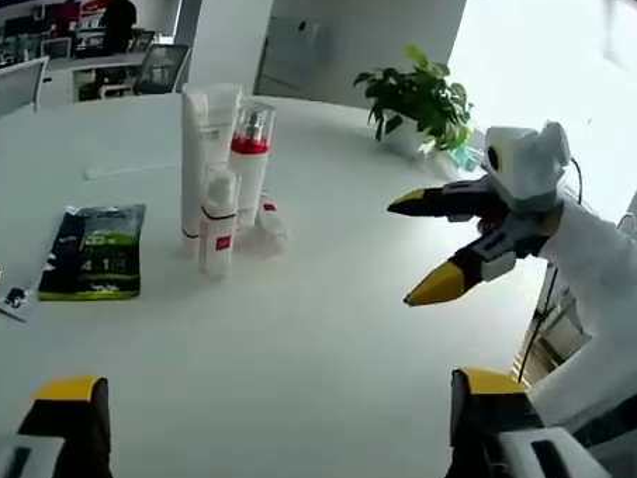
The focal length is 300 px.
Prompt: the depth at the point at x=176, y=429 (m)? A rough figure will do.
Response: about 0.17 meters

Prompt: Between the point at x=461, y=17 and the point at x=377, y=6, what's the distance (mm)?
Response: about 846 millimeters

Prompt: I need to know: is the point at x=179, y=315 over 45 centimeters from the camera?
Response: no

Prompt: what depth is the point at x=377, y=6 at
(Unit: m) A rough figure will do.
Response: about 2.13 meters

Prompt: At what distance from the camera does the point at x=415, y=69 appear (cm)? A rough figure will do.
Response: about 83 centimeters

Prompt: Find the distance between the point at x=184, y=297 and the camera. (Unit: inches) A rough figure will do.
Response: about 10 inches

